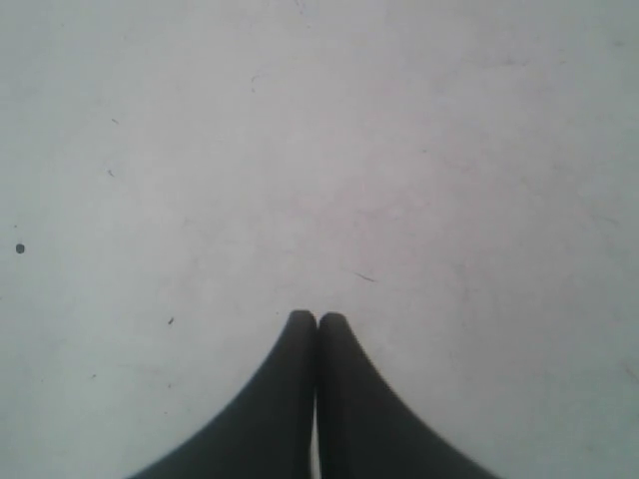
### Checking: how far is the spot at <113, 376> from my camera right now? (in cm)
Roughly 19.9 centimeters.

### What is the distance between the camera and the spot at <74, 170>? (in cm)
21.0 centimeters.

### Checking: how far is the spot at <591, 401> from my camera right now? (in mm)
I'd say 172 millimeters.

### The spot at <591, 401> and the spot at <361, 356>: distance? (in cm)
Approximately 12.1 centimeters.

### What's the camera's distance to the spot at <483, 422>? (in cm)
17.6 centimeters or so.

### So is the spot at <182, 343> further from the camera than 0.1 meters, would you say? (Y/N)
Y

